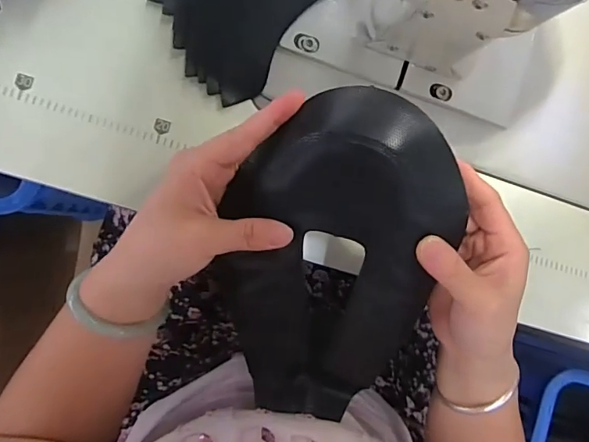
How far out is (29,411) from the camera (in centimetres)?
33.6

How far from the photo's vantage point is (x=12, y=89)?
0.35 meters

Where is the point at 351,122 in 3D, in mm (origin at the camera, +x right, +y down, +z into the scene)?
(34, -58, 275)

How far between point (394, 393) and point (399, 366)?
0.03 metres

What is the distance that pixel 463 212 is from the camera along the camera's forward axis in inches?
10.83

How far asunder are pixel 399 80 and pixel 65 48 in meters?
0.25

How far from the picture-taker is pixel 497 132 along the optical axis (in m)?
0.38

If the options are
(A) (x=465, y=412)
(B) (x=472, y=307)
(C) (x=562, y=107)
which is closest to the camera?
(B) (x=472, y=307)

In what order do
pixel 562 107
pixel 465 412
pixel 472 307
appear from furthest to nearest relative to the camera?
1. pixel 562 107
2. pixel 465 412
3. pixel 472 307

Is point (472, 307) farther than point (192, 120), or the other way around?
point (192, 120)

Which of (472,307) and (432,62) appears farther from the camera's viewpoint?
(432,62)

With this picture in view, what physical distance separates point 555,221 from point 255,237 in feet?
0.92

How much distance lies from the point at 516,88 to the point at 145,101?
296 mm

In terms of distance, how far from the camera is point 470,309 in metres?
0.27

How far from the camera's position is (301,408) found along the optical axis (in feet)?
1.20

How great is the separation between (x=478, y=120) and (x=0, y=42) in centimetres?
36.7

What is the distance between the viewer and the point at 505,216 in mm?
276

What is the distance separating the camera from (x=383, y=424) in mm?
453

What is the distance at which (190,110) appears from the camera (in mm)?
364

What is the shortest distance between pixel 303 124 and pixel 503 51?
0.20m

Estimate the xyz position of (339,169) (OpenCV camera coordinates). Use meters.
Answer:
(0.026, -0.029, 0.267)

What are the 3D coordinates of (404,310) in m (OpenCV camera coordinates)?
(0.076, 0.061, 0.317)
